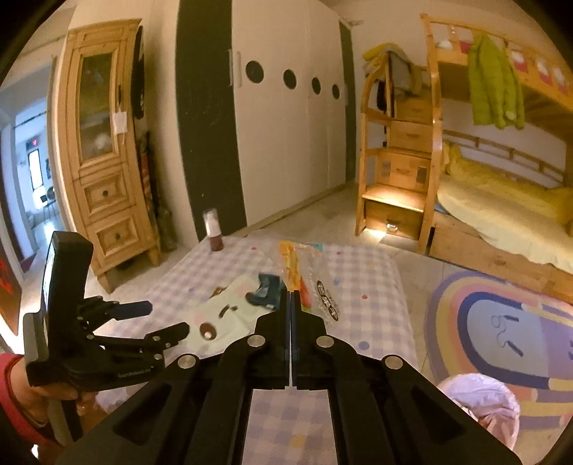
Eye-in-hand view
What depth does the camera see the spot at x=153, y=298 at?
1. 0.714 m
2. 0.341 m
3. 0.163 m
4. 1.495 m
2

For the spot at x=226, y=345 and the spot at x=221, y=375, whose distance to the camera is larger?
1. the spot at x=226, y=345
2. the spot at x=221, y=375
1

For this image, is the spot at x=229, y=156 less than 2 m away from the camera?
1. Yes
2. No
1

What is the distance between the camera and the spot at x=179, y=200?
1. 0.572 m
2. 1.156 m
2

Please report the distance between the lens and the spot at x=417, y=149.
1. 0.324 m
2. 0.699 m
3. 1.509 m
3

